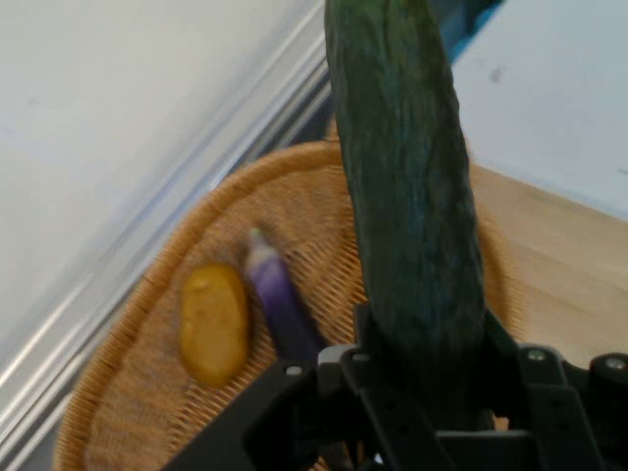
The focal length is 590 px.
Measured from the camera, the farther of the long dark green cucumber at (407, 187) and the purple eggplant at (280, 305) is the purple eggplant.
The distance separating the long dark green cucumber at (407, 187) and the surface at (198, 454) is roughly 3 inches.
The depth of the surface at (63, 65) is 19 inches.
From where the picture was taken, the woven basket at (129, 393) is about 18 inches away.
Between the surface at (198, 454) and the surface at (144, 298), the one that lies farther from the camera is the surface at (144, 298).
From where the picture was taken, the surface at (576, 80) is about 19 inches away.
